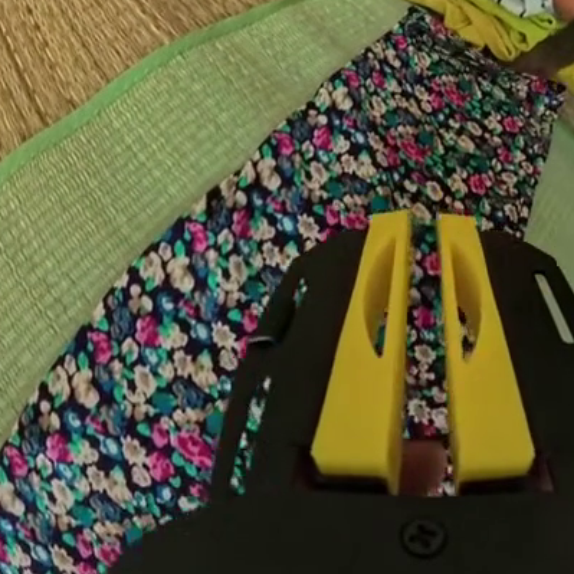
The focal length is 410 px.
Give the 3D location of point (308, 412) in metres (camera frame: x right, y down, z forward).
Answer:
(0.003, 0.023, 0.076)

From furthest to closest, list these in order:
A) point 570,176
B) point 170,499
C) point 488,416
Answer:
1. point 570,176
2. point 170,499
3. point 488,416

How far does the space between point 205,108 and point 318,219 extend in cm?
10.7

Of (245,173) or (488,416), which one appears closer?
(488,416)

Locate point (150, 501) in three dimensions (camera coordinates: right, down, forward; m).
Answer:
(-0.077, 0.109, 0.198)

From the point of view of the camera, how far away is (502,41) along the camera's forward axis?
27.2 cm

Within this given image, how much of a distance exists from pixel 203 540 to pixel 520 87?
37.9 centimetres

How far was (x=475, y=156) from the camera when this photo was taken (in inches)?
10.34

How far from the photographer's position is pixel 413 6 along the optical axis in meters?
0.295

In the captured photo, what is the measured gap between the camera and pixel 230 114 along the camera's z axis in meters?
0.256

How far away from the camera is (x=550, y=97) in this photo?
28.6 cm

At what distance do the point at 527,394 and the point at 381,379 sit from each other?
2.8 centimetres

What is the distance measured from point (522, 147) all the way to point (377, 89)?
0.418 feet

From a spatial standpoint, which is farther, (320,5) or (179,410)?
(320,5)

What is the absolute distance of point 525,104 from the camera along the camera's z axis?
283 mm

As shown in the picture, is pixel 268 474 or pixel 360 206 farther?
pixel 360 206

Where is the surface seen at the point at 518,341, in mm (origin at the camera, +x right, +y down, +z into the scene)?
(46, 12, 74)

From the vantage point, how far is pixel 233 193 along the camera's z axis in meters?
0.239

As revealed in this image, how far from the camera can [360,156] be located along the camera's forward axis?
0.254 metres

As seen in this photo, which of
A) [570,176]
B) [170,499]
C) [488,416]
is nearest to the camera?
[488,416]

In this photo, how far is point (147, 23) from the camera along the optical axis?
0.272 meters

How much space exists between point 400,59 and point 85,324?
283 millimetres

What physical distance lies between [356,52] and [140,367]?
264 mm
